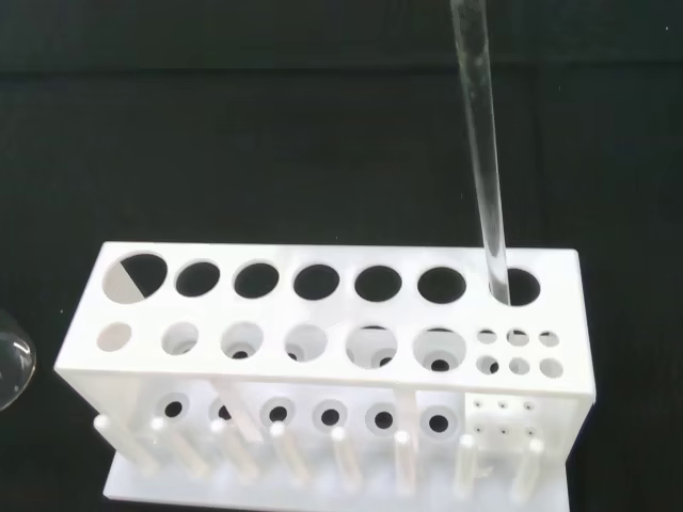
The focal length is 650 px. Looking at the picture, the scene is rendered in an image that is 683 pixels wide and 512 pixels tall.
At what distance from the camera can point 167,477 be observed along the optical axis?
0.335m

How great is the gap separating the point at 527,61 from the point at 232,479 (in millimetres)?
372

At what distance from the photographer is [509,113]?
0.473 metres

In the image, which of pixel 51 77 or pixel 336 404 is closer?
pixel 336 404

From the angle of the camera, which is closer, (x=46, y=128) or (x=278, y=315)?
(x=278, y=315)

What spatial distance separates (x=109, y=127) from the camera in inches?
20.08

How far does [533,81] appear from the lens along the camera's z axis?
0.491m

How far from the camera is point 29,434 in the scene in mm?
363

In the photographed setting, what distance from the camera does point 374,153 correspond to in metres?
0.464

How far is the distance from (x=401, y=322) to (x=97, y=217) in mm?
269

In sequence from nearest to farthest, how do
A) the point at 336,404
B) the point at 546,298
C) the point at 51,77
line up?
1. the point at 546,298
2. the point at 336,404
3. the point at 51,77

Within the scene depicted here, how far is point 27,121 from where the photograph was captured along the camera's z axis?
0.525 m

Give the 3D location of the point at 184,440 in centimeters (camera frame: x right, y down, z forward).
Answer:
(-7.5, 8.6, 30.8)

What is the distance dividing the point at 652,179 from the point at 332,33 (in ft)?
0.927

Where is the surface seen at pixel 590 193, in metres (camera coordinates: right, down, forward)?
(0.158, -0.041, 0.421)

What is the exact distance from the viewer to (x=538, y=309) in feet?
0.902

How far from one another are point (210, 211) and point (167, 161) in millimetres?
65

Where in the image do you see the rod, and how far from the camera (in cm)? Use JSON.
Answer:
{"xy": [480, 149], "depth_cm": 20.3}
